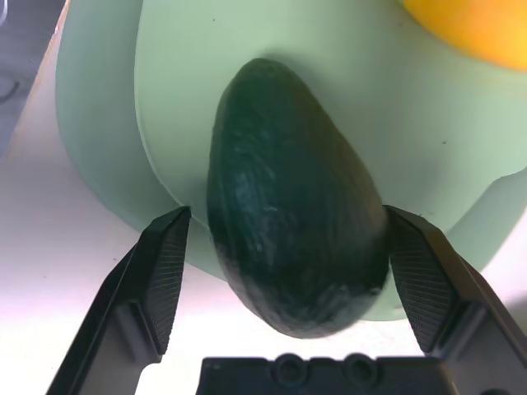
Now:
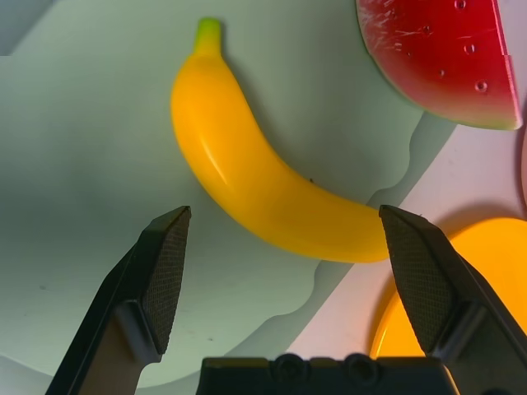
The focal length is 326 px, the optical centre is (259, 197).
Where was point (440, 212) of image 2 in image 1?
out of view
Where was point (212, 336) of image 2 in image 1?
[431, 216]
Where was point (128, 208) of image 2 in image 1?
[316, 78]
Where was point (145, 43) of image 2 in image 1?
out of view
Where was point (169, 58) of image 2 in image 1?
out of view
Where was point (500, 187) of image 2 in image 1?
out of view
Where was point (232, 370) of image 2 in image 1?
on the gripper
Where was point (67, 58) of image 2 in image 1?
out of view
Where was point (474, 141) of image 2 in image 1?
out of view
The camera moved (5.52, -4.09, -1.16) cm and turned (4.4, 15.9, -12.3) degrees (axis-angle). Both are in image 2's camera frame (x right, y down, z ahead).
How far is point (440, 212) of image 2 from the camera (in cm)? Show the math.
Match in image 1: out of view, so can't triangulate
Depth ~ 20.1 cm
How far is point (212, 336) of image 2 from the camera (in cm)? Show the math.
Match in image 1: (431, 216)
Lens distortion: small
Corrected for the turn = (431, 216) rotated by (-4.4, -15.9, 12.3) degrees = (320, 262)
Disparity in x = 320 - 212 = 108 px
Pixels from centre = 320 - 259 = 61 px
Depth = (focal length * move right - pixels from centre * move ahead) / disparity = (326 * 5.52 - 61 * (-1.16)) / 108 = (1799.52 - (-70.76)) / 108 = 1870.28 / 108 = 17.3 cm
